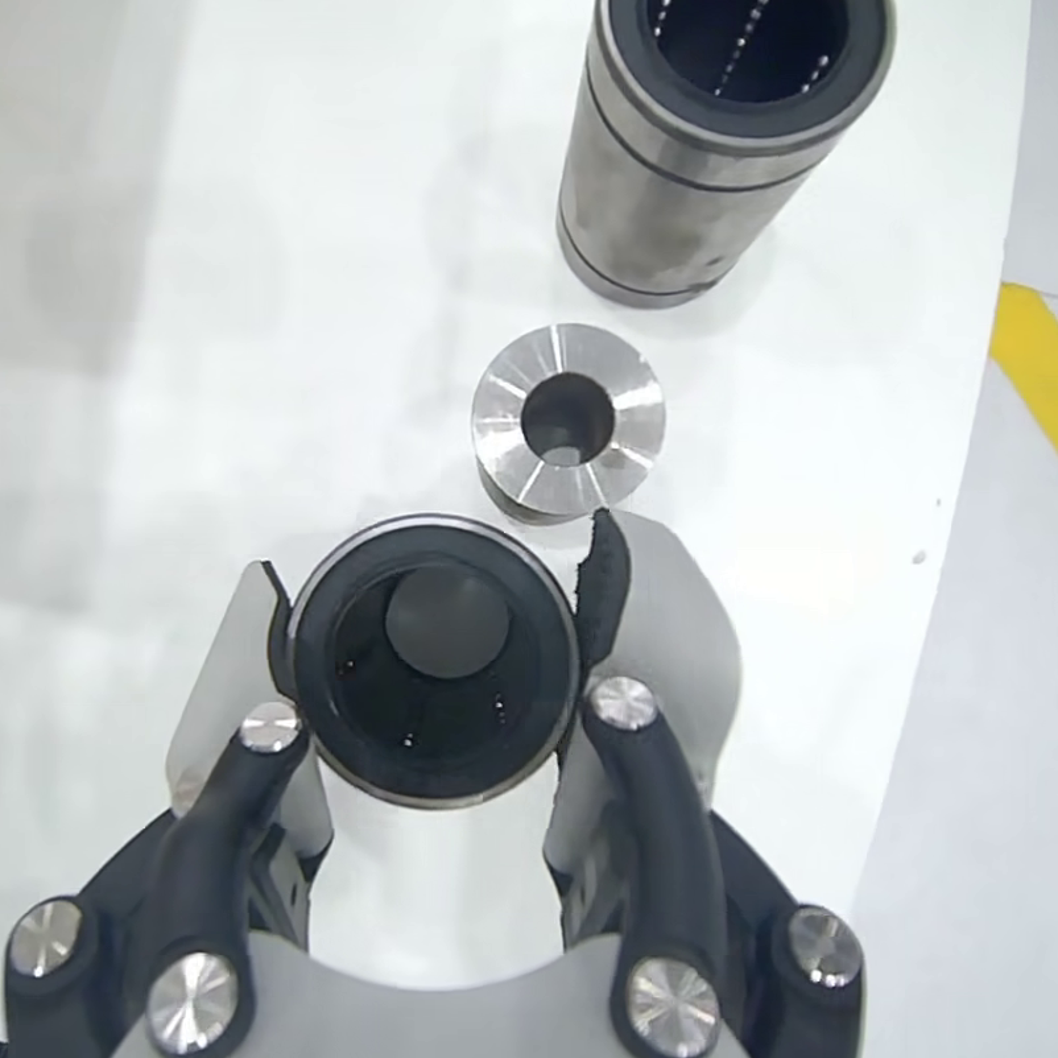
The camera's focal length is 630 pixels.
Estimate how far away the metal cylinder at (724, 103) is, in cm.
10.9
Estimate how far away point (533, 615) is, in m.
0.104
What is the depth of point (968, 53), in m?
0.156
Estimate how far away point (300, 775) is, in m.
0.089
